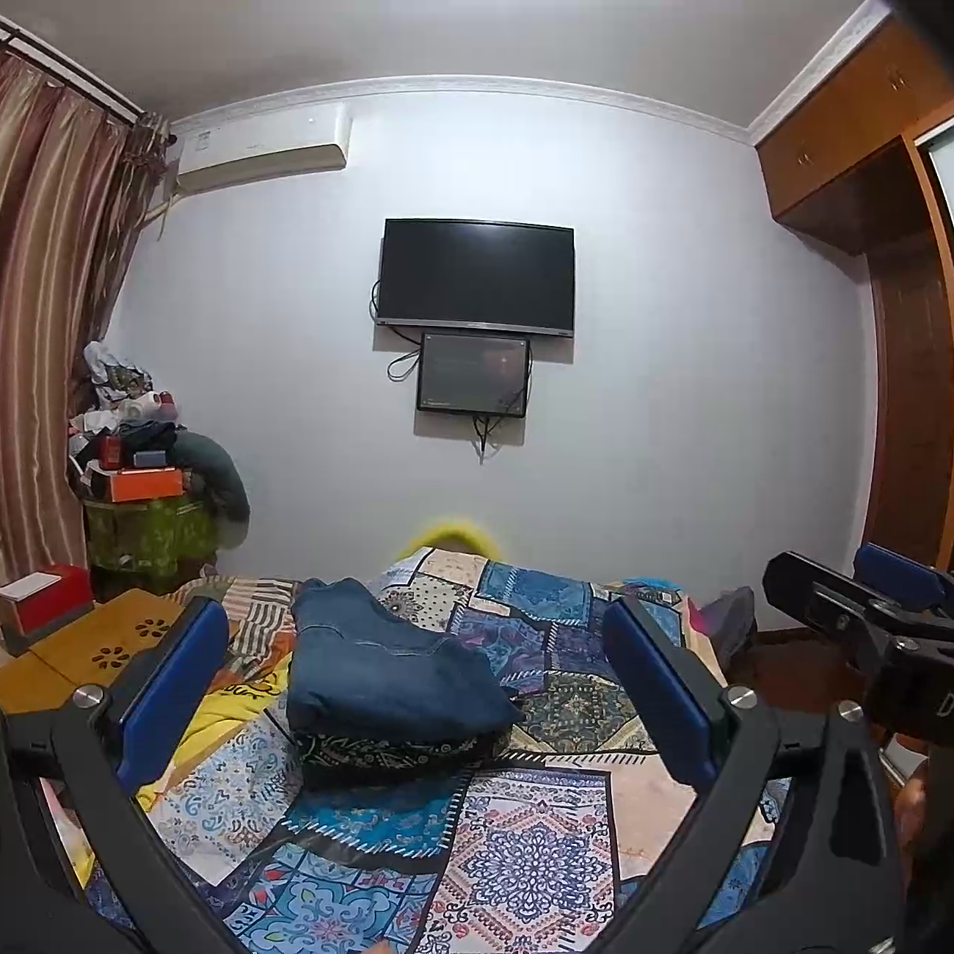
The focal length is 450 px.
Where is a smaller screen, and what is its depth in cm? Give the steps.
Pixel: (473, 374)
Edge pixels: (419, 371), (526, 378)
Size in the image = sqrt((526 - 419)**2 + (378 - 371)**2) = 107 px
Physical size ~ 38.7 cm
Depth = focal length * physical size / size in the image = 450 * 38.7 / 107 = 162.8 cm
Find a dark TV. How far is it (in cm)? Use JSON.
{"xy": [475, 277], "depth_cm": 154.6}
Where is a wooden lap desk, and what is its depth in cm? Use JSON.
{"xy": [97, 646], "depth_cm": 67.0}
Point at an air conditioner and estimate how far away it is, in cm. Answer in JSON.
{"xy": [260, 152], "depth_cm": 151.8}
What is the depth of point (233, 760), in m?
0.425
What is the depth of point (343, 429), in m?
1.733
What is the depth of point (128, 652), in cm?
68.4
